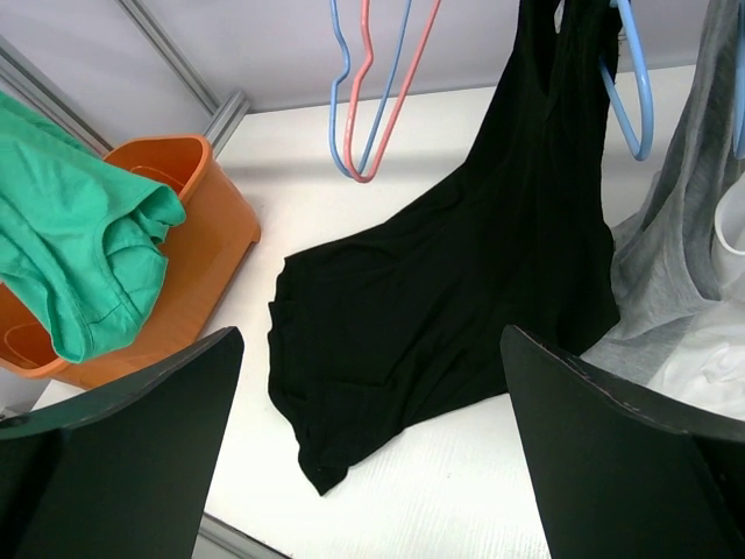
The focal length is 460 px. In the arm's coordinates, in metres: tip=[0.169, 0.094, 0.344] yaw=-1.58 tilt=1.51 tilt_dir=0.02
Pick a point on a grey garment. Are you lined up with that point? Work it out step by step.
Grey garment: pixel (687, 210)
Where the gripper would land if it went straight down: (515, 509)
Error right in the picture: about 0.154 m
Error up in the picture: about 0.126 m
Picture right, in the arm's axes = (cos(yaw), sin(yaw)) = (cos(-1.58), sin(-1.58)) = (-0.009, -1.000)
Picture up, in the arm's axes = (-sin(yaw), cos(yaw)) = (1.000, -0.009)
Move = error right * picture right + error up * picture up = 0.154 * (-0.009, -1.000) + 0.126 * (1.000, -0.009) = (0.125, -0.155) m
Target = tip + move = (0.169, 0.094) + (0.125, -0.155) = (0.294, -0.061) m
Distance to move = sqrt(0.125^2 + (-0.155)^2) = 0.199 m
Lined up (within 0.02 m)? 0.199 >= 0.02, so no
